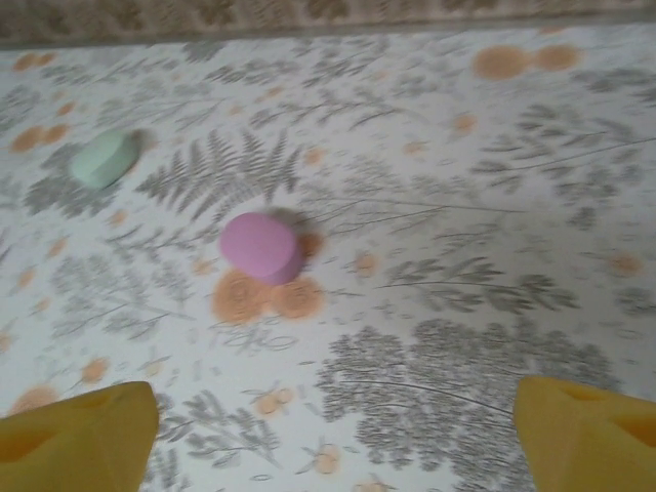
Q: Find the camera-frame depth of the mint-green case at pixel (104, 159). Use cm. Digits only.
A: 35.4
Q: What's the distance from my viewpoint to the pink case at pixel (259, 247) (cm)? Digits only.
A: 26.4
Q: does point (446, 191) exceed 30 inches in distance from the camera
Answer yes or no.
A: No
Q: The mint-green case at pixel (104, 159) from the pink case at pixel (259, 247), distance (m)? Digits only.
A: 0.196
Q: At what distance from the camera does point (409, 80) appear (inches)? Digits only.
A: 13.1
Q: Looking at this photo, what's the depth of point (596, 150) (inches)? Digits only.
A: 10.2
